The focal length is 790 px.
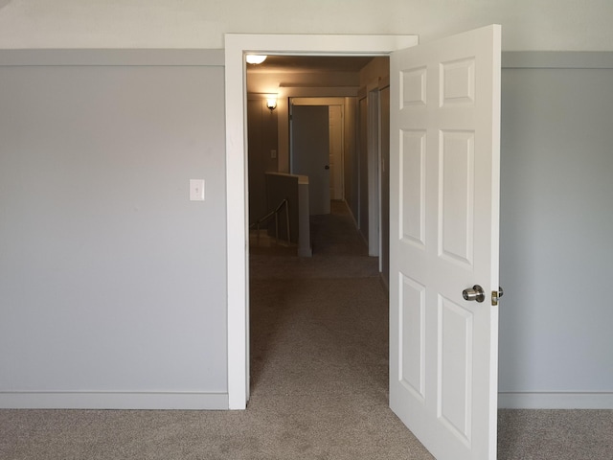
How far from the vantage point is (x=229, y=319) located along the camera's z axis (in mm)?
4238

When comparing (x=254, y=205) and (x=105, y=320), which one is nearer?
(x=105, y=320)

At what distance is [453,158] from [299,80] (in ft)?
26.4

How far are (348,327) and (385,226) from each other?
2.12m

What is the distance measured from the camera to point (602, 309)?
423cm

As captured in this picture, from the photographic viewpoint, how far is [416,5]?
13.2 feet

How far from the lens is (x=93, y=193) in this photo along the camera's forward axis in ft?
13.7

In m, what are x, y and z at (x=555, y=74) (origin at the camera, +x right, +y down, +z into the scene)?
(1.29, -0.81, 4.09)

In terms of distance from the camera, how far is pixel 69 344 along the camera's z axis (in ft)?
14.0

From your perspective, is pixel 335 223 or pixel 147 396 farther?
pixel 335 223

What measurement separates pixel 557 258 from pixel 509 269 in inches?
10.5

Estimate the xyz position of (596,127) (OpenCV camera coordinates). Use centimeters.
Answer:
(151, -53, 412)

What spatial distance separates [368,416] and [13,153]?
232 cm

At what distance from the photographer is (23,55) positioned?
408 centimetres

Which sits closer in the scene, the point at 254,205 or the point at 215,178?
the point at 215,178

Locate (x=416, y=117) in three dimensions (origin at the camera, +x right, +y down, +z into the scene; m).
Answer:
(0.51, -0.53, 3.70)

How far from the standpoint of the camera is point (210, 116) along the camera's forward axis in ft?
13.5

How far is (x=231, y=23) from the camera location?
406cm

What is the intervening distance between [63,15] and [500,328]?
281 centimetres

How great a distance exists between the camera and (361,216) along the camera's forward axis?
10.8 metres

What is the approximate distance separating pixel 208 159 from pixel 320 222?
8.78 metres
